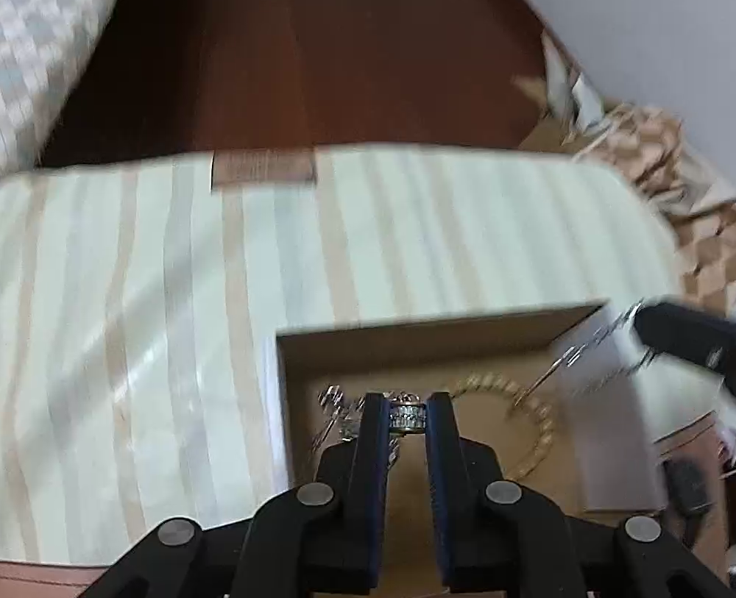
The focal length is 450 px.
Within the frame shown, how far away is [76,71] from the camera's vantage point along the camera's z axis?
39.7cm

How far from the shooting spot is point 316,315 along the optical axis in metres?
0.272

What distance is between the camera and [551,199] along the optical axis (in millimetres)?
331

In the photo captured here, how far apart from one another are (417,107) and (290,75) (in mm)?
318

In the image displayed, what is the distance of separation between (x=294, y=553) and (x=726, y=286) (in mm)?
787

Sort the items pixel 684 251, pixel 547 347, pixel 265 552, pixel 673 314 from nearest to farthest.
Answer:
pixel 265 552
pixel 673 314
pixel 547 347
pixel 684 251

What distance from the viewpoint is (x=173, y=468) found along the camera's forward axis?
0.735ft

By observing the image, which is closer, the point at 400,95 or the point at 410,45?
the point at 400,95

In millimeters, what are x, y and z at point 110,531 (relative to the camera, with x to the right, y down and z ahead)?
(-149, 132, 202)

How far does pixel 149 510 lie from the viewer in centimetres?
21.2

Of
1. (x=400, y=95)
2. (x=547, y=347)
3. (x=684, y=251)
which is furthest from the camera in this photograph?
(x=400, y=95)

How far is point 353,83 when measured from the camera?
0.994 metres

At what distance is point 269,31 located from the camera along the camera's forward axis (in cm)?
104.8

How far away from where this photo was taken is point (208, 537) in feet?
0.248

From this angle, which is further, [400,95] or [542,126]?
[400,95]

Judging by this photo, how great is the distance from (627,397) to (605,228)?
171mm

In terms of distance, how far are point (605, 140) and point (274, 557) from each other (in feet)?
2.567

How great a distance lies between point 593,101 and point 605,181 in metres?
0.565

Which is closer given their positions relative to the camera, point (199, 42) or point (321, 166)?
point (321, 166)

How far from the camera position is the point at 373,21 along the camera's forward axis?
1121mm

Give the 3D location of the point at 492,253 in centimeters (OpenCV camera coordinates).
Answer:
(8.7, -3.2, 30.6)

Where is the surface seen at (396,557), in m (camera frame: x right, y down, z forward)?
(0.012, 0.127, 0.195)

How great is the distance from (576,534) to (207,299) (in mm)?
241
